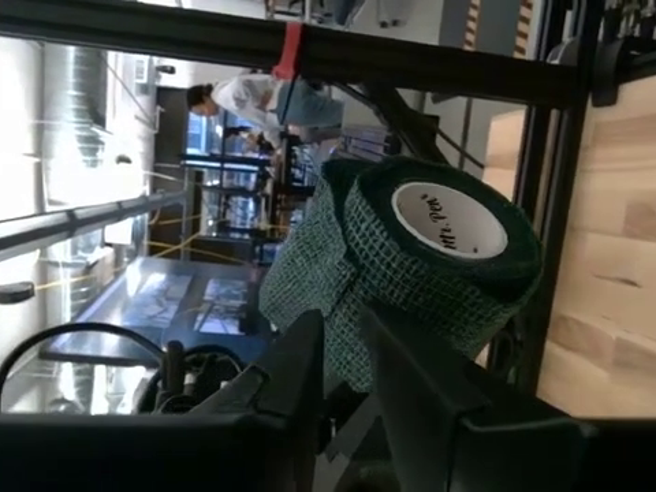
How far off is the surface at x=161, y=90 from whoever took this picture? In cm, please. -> 450.2
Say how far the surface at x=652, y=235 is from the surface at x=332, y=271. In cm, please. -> 38.1
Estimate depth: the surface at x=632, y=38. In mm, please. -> 423
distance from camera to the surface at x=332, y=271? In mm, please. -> 118
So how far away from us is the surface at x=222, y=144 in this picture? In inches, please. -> 174.1
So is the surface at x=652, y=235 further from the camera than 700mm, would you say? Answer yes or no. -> no
